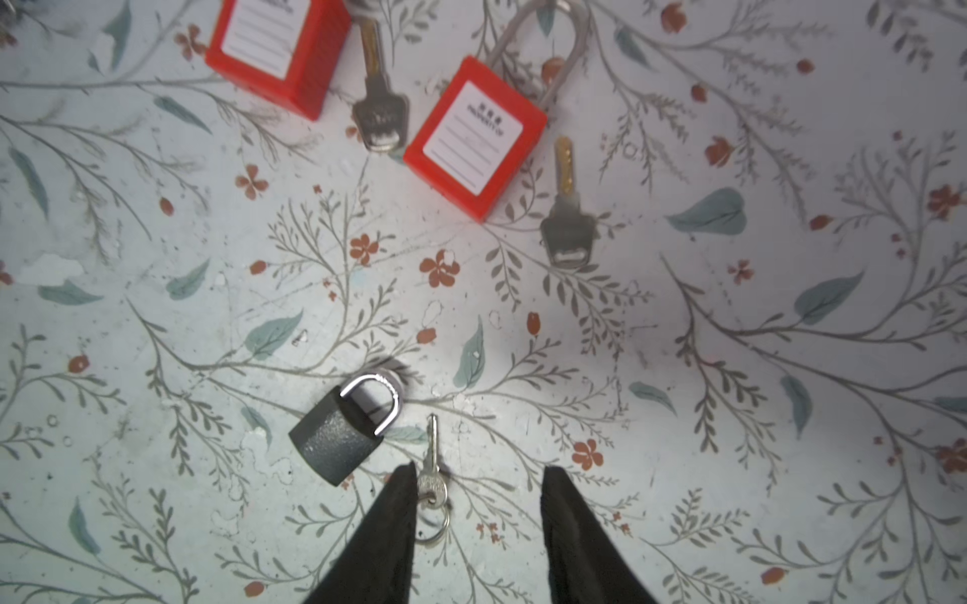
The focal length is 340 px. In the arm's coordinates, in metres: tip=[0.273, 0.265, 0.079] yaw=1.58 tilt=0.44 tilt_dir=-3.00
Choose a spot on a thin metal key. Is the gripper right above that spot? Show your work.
Thin metal key: pixel (431, 483)
Going straight down, the gripper lands at: (484, 404)
Error right in the image ≈ -0.025 m
Error up in the image ≈ -0.037 m
Image right, in the arm's axes = (cos(yaw), sin(yaw)) = (cos(1.58), sin(1.58)) = (-0.009, 1.000)
Image up, in the arm's axes = (-sin(yaw), cos(yaw)) = (-1.000, -0.009)
Move = error right × image right + error up × image up = -0.025 × (-0.009, 1.000) + (-0.037) × (-1.000, -0.009) = (0.037, -0.025) m
Target = tip + move = (0.273, 0.265) + (0.037, -0.025) = (0.310, 0.240) m
Length of the move = √(0.037² + (-0.025)²) = 0.045 m
Lined up (within 0.02 m)? 0.045 ≥ 0.02, so no
